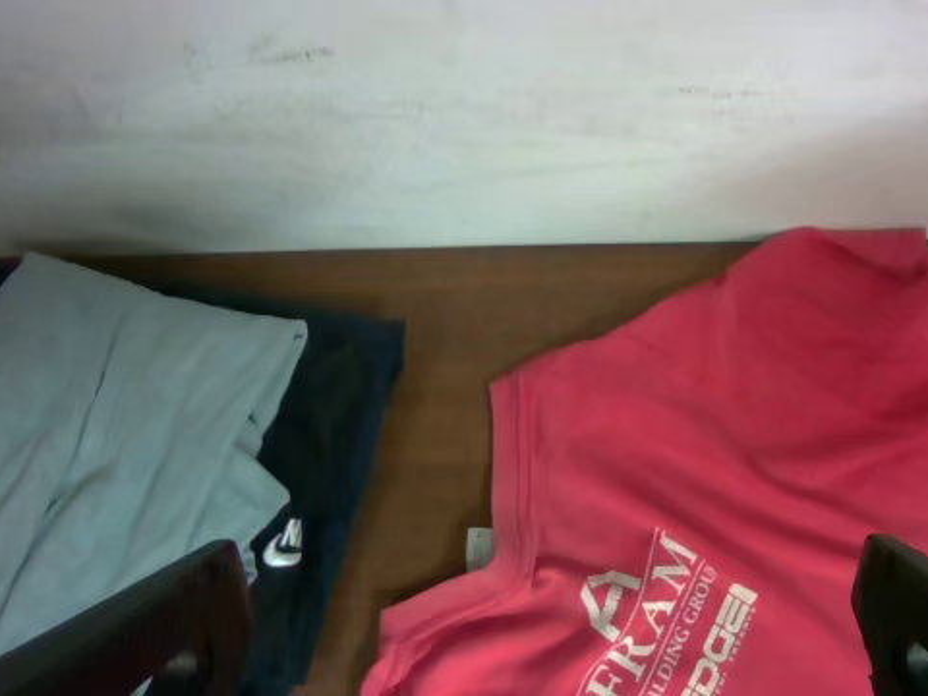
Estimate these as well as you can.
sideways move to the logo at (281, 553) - 14.1 cm to the left
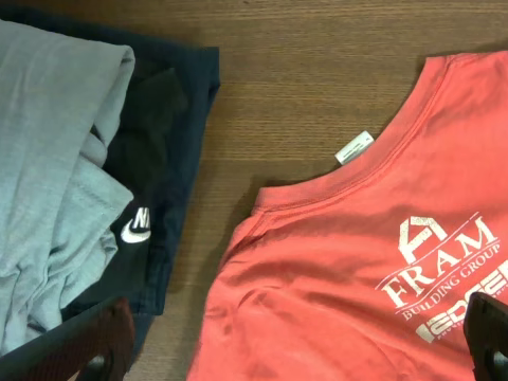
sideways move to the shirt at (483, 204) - 15.0 cm to the right
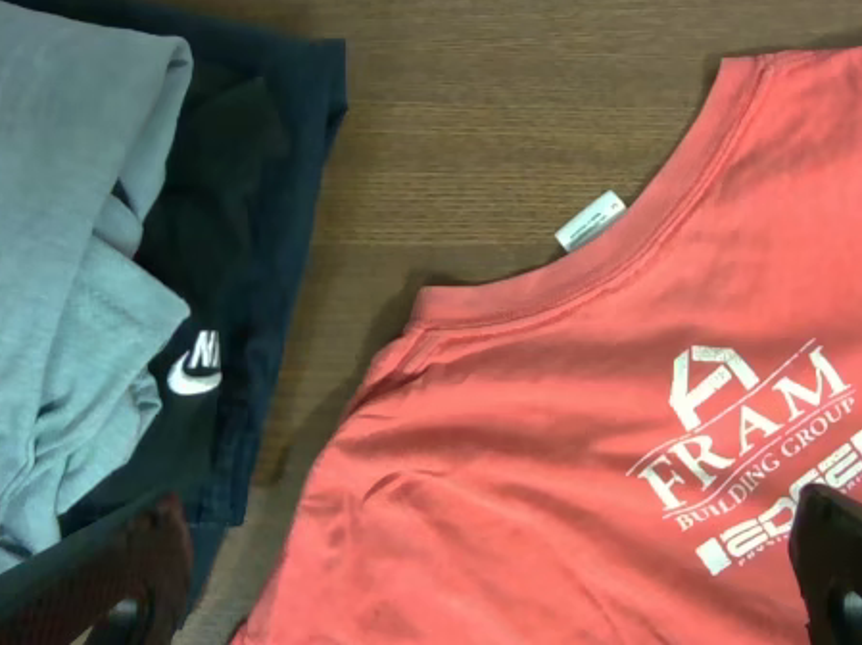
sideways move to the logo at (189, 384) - 11.5 cm to the left
